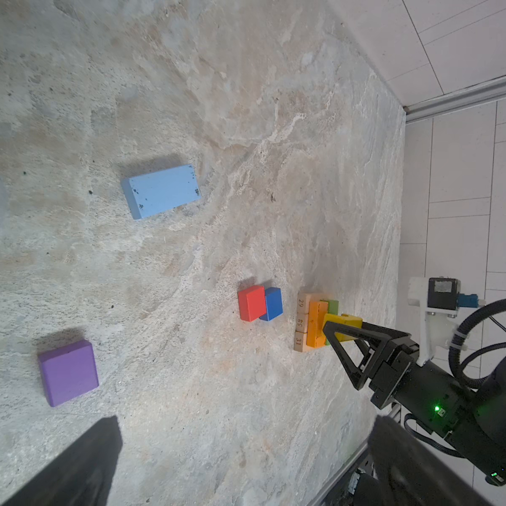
Which way, right or left, would the purple cube at column 67, row 364 travel in the picture if someone kicked it straight away from the red cube at column 252, row 296?
Answer:
left
Would 'it's to the left of the red cube at column 252, row 296' be a correct hint for locating the purple cube at column 67, row 364 in this photo?
Answer:
yes
Suppose a depth sensor's output is colored so far things are bright and near things are dark. Which of the red cube at column 252, row 296 or the purple cube at column 67, row 364 shows up darker?
Answer:
the purple cube
If pixel size alone were used to judge real size, would that method overestimate or underestimate the red cube at column 252, row 296 relative to the purple cube at column 67, row 364?
Answer:
underestimate
